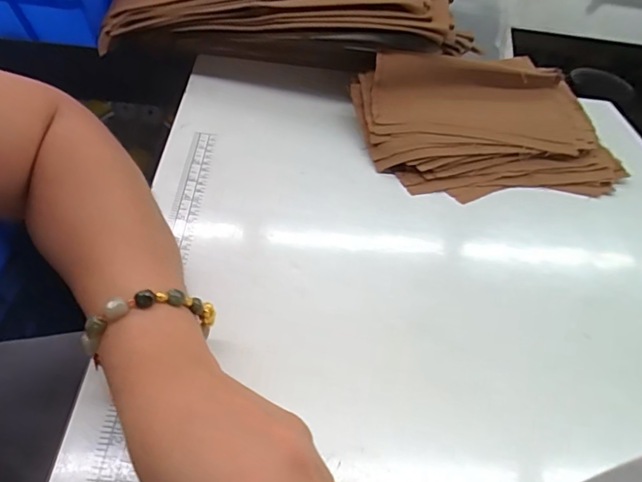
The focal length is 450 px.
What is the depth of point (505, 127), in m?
0.44
